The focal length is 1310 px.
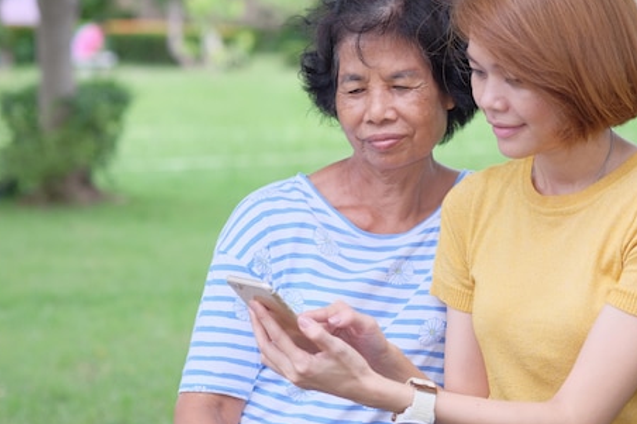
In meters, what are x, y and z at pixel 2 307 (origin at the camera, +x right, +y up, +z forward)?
(-1.85, -0.56, 7.71)

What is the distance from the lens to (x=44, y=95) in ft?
37.8

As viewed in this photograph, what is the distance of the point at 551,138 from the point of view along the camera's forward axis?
2143 millimetres

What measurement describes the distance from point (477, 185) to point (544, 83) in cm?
38

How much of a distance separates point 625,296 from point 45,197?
10.1 m

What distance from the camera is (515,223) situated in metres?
2.28

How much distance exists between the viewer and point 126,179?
44.7ft

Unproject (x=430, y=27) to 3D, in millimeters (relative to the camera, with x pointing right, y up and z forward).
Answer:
(219, 361, 2565)

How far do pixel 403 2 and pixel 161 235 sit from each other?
7759 millimetres

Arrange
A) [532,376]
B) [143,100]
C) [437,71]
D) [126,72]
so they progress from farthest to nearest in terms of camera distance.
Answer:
[126,72] > [143,100] > [437,71] > [532,376]

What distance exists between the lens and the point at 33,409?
5.69 meters

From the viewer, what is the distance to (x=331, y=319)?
2.13 metres

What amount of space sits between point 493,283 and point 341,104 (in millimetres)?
567

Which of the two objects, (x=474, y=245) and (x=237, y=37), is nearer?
(x=474, y=245)

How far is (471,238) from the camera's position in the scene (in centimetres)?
235

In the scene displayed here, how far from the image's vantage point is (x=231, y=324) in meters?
2.53

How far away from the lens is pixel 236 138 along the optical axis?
1765cm

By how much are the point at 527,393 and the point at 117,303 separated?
5.82 meters

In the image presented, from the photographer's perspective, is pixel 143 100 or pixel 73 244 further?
pixel 143 100

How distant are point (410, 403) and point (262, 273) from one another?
1.96 ft

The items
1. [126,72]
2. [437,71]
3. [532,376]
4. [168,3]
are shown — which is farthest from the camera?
[168,3]

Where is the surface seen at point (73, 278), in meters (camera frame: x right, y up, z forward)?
(-1.60, -0.43, 8.63)

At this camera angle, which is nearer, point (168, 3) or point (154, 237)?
point (154, 237)
